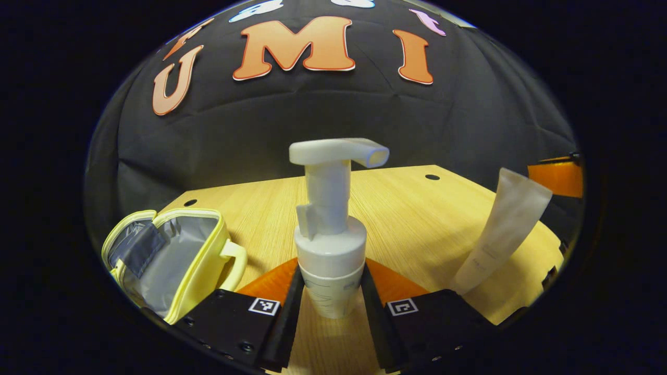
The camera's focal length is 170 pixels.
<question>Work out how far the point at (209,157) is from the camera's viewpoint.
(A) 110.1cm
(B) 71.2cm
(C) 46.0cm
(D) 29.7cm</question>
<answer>(C) 46.0cm</answer>
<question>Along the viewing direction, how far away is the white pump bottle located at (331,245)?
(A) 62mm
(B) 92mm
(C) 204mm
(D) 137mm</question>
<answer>(B) 92mm</answer>
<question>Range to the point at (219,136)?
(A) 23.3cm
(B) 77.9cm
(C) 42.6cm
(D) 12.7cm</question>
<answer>(C) 42.6cm</answer>
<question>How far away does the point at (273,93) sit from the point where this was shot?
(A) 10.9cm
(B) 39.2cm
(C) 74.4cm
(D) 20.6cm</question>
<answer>(B) 39.2cm</answer>
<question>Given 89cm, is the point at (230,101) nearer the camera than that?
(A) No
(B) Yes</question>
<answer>(B) Yes</answer>
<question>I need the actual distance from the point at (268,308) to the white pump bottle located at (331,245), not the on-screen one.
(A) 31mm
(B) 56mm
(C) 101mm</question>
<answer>(B) 56mm</answer>
